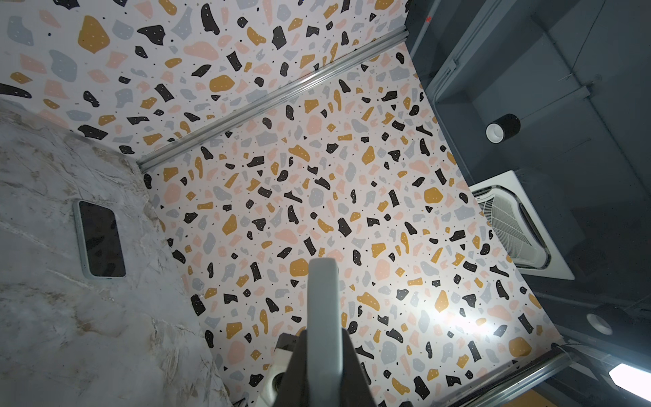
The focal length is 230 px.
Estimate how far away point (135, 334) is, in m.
0.432
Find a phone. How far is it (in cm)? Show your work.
Pixel: (98, 236)
Edges: (93, 203), (105, 278)
Size in the image = √((105 - 93)² + (278 - 203)²) = 76 px
Actual size ≈ 14.8 cm
Distance = focal length × actual size / size in the image = 230 × 14.8 / 76 = 44.8 cm
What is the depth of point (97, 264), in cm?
41.3
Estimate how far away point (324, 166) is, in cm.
76.4
